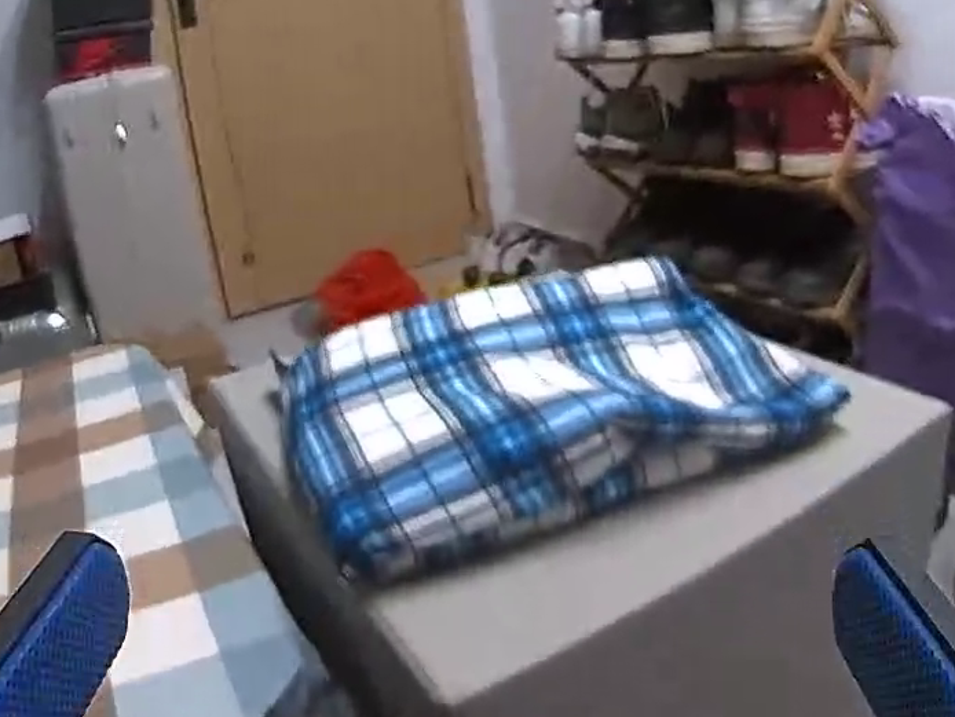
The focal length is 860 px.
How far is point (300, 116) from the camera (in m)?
1.992
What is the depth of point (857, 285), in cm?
111.8
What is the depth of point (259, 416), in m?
0.538
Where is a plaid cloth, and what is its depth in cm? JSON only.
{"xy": [454, 428], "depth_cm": 36.8}
